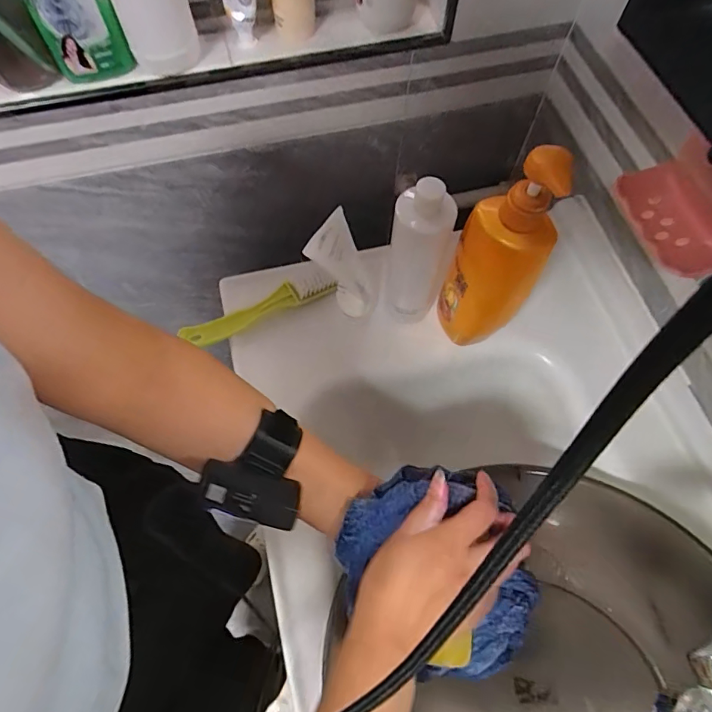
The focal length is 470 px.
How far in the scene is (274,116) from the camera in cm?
62.7

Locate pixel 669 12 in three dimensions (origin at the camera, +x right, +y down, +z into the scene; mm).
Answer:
(270, -297, 405)

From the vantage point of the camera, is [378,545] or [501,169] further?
[501,169]

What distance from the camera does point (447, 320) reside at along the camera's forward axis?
57.3 centimetres

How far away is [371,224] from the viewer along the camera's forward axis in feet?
2.64

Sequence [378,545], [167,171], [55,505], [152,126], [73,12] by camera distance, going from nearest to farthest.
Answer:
[55,505] < [378,545] < [73,12] < [152,126] < [167,171]

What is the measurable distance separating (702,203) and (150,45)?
60.7cm

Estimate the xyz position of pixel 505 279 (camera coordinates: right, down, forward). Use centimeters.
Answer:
(15.0, -7.6, 47.1)

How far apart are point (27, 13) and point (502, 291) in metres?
0.57

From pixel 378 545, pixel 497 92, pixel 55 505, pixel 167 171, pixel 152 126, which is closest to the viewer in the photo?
pixel 55 505

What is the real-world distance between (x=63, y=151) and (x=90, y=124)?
5.5cm

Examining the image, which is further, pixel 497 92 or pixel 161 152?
pixel 497 92

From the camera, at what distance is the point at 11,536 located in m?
0.20

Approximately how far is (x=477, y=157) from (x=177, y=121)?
481 millimetres

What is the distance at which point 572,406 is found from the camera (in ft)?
2.00

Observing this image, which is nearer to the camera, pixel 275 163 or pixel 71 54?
pixel 71 54

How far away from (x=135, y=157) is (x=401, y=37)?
383 millimetres

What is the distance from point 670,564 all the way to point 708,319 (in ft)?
1.83

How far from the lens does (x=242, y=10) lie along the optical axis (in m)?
0.54

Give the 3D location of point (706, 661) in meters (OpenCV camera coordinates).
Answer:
(0.187, 0.163, 0.251)

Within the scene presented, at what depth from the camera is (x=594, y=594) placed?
543 mm

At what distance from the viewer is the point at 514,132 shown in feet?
2.41

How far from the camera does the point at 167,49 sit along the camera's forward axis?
52.4 centimetres
